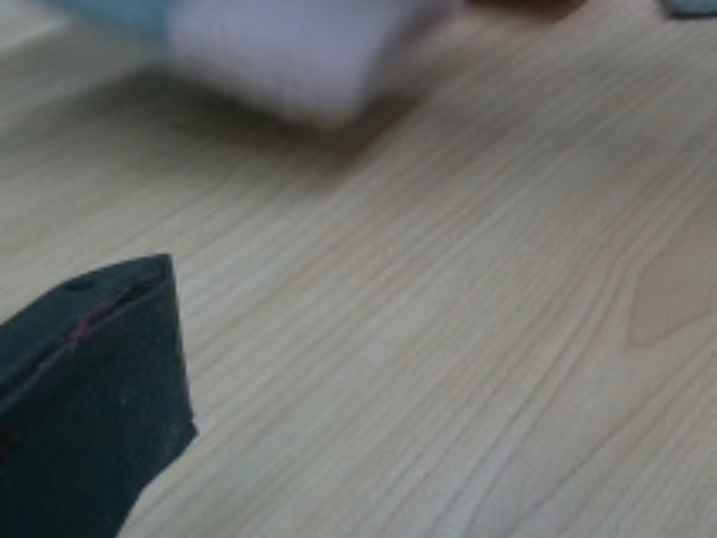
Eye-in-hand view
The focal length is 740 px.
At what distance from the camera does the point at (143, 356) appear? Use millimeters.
87 mm

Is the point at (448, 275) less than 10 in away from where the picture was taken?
Yep

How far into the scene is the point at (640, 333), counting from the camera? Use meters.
0.159 m

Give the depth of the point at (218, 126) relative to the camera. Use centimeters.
25.1 cm

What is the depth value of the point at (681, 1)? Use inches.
10.4 in

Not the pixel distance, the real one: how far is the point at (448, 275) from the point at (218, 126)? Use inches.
4.3 in

